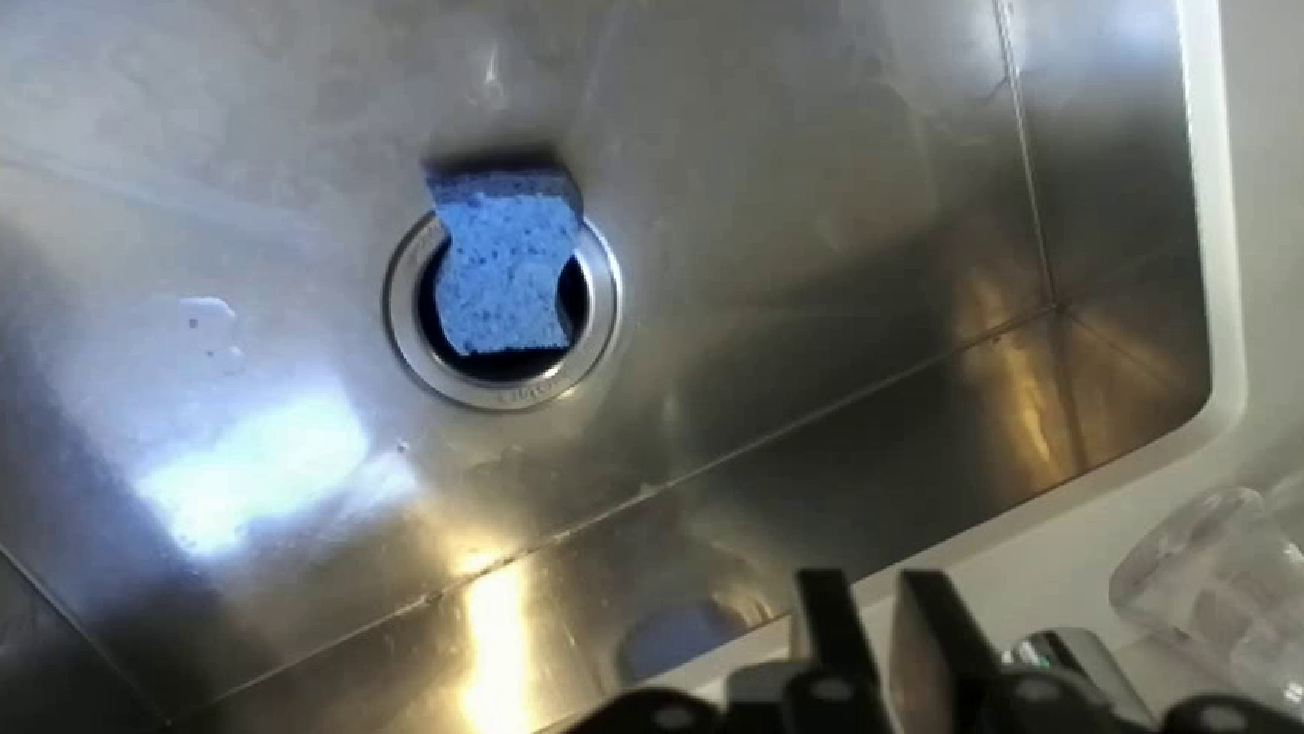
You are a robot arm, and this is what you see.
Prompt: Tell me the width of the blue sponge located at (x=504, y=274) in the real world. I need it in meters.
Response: 0.064 meters

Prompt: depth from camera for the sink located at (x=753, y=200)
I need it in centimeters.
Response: The camera is 56.5 centimeters from the sink located at (x=753, y=200).

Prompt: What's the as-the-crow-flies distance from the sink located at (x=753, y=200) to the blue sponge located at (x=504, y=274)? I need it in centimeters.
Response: That's roughly 13.2 centimeters.

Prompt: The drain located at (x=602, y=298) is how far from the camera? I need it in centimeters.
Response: Roughly 57.5 centimeters from the viewpoint.

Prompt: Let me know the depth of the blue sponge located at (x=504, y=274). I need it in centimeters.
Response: Roughly 55.0 centimeters.

